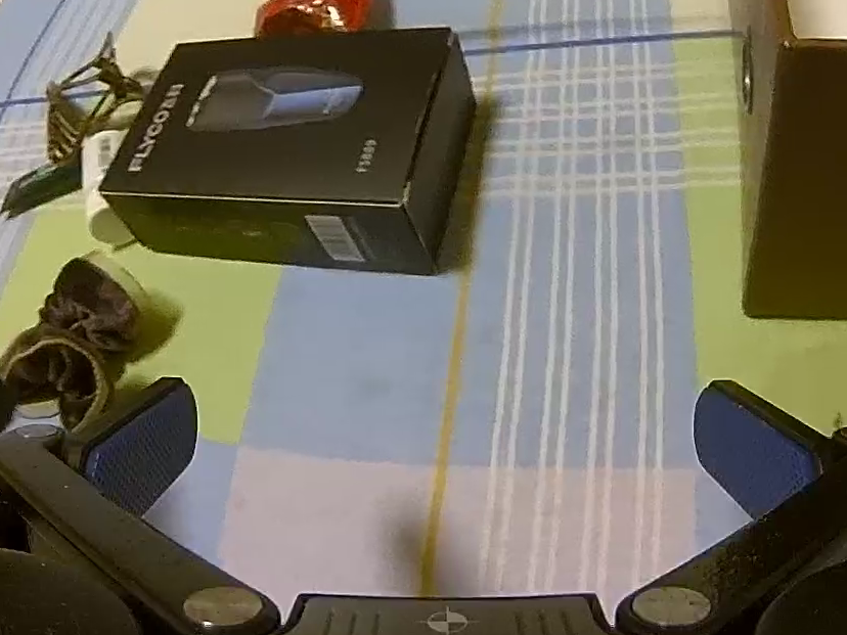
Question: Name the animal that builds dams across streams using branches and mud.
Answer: The beaver

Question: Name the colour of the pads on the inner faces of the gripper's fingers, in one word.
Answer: Blue

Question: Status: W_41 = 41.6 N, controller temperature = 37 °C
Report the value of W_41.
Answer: 41.6 N

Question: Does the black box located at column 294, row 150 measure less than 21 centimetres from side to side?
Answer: yes

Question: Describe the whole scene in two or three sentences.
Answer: A gripper with two open fingers is held over a checked cloth in blue, green and pale pink. A dark FLYCO box with a shaver pictured on its lid lies on the cloth, with a brown box at the right edge. On the left are some dark, gathered fabric items, a white cylindrical object and a few other small things, and something shiny and red sits behind the FLYCO box.

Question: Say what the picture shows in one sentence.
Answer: The picture shows an open gripper above a checked cloth with a dark shaver box, part of a brown box and several small items on it.

